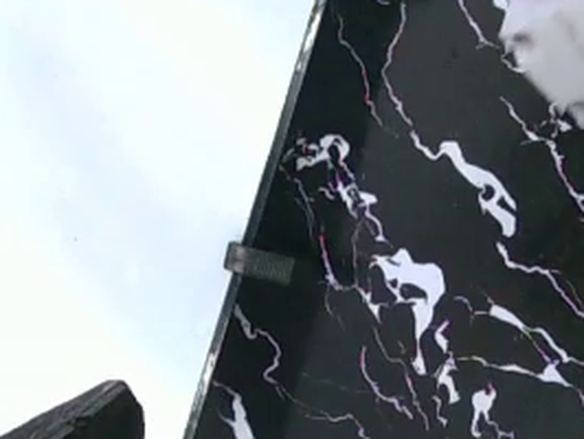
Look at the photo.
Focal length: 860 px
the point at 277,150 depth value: 39.2cm
